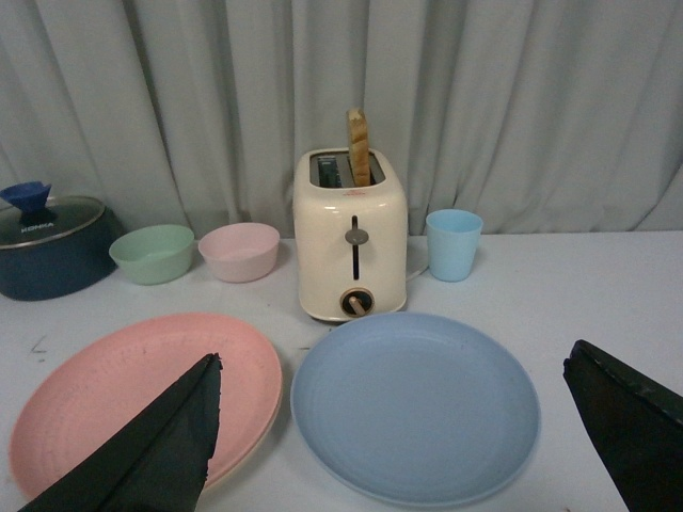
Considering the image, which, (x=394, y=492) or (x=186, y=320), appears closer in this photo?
(x=394, y=492)

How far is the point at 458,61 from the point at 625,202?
377mm

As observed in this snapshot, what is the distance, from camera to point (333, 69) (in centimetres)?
56.4

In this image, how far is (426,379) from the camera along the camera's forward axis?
0.440 m

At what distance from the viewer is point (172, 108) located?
605mm

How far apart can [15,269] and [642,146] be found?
2.985 feet

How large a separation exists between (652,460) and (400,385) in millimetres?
371

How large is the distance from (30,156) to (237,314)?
1.354ft

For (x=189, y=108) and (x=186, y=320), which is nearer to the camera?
(x=186, y=320)

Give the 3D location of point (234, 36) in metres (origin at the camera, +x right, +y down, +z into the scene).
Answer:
(-0.136, -0.284, 0.534)

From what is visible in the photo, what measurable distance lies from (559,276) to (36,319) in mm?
726

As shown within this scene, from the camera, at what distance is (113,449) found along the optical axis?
67 millimetres

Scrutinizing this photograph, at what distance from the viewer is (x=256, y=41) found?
536 millimetres

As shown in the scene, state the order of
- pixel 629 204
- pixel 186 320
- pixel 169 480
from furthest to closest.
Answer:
pixel 629 204
pixel 186 320
pixel 169 480

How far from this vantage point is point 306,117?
58.9 centimetres

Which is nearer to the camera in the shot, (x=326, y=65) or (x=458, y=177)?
(x=326, y=65)

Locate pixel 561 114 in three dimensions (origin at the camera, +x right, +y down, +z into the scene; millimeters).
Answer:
(313, -209, 600)

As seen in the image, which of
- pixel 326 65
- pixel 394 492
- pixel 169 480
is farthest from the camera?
pixel 326 65

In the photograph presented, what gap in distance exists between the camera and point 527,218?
70.6 centimetres

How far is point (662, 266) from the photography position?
0.624m

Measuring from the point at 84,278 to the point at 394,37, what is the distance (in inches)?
21.40

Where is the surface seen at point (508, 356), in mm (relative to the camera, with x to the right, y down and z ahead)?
(171, 99, 435)

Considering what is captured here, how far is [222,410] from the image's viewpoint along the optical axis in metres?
0.410
